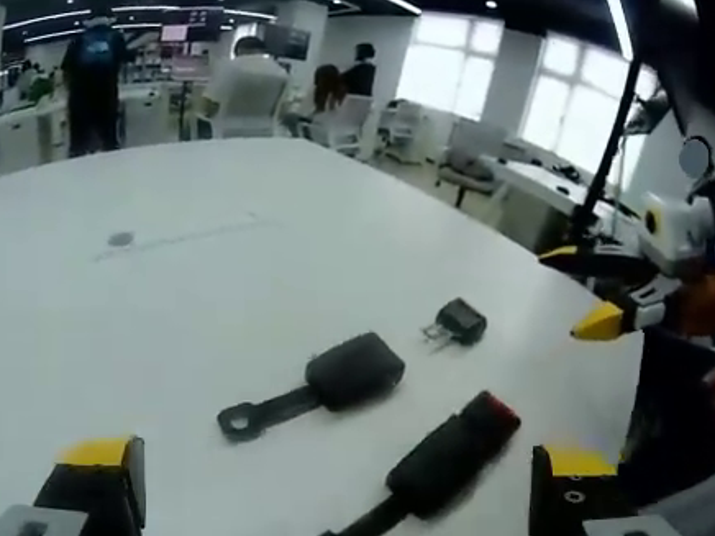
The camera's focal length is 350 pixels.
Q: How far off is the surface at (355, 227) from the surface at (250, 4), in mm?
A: 6540
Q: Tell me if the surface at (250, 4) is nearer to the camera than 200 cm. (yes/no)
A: no
